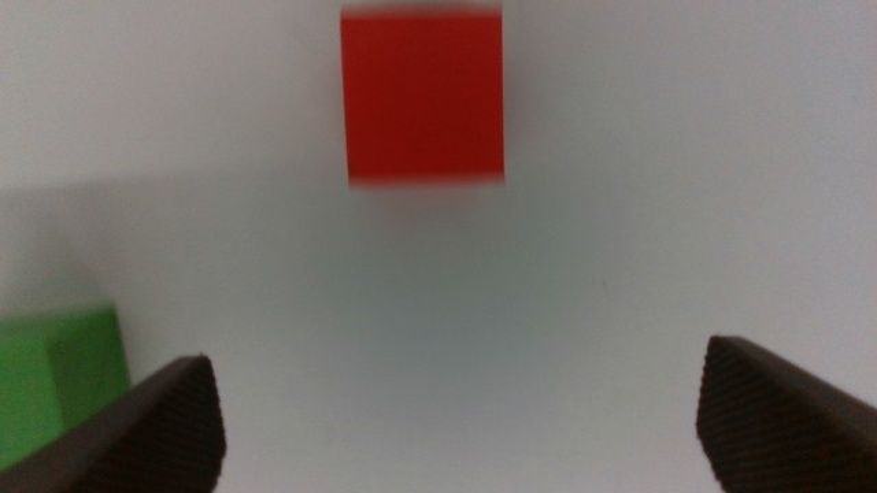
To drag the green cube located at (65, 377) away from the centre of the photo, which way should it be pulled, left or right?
left
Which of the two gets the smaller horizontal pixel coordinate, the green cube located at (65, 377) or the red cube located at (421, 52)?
the green cube
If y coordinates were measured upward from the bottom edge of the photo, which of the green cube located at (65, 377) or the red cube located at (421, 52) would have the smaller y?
the green cube
